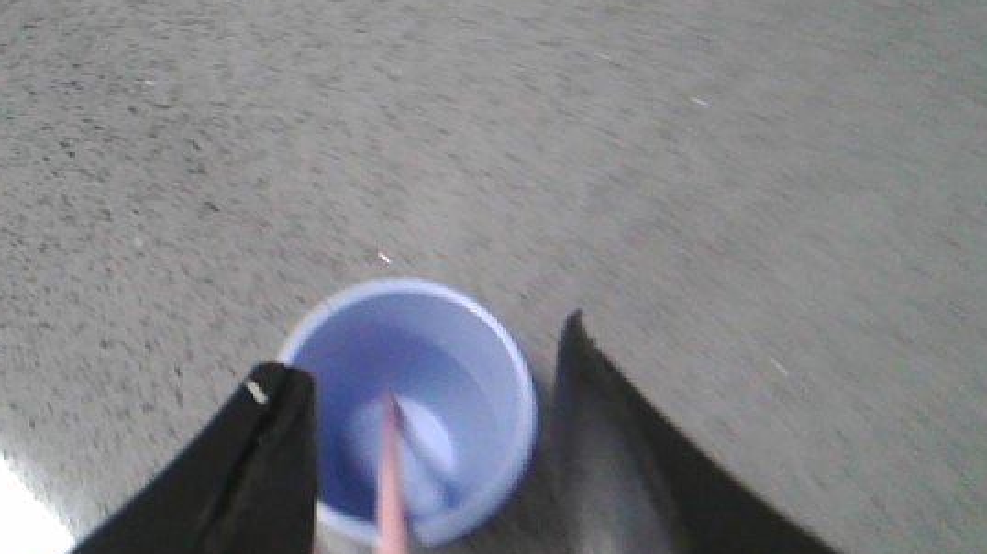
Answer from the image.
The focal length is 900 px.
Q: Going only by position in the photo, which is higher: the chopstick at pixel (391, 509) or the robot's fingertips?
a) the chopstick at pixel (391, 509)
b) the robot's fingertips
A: b
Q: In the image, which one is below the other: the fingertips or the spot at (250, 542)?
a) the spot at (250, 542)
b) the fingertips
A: a
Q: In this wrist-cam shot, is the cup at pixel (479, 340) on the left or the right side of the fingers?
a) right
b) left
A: a
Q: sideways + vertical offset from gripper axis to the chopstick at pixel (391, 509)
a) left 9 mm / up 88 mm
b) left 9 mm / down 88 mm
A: b
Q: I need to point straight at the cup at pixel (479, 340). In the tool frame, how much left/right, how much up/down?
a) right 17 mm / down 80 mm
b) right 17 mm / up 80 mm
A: a
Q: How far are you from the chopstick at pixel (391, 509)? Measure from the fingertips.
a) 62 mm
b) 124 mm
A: b
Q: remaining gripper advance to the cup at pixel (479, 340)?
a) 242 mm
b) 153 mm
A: b
